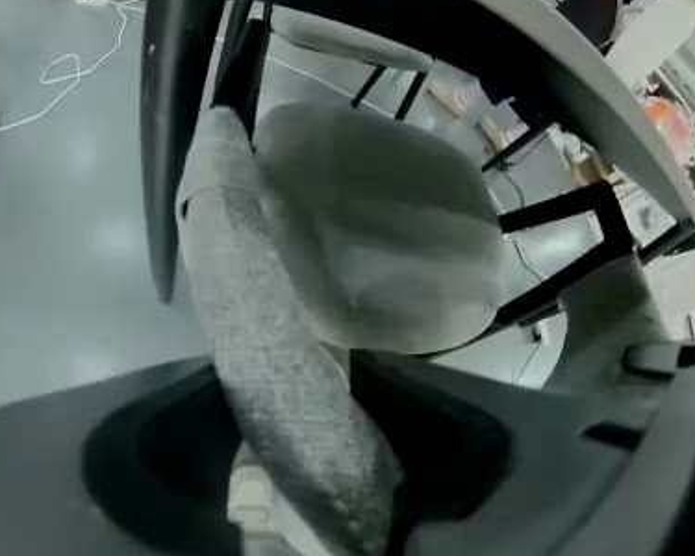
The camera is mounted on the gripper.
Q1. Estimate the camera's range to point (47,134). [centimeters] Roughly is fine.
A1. 51 centimeters or so.

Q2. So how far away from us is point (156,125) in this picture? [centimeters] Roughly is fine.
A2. I'd say 15 centimeters.

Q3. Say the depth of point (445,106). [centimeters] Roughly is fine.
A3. That's 135 centimeters.

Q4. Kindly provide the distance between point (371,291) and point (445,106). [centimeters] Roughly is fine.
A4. About 148 centimeters.

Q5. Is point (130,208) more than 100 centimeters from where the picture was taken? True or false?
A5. false

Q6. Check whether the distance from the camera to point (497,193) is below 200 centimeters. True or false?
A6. true

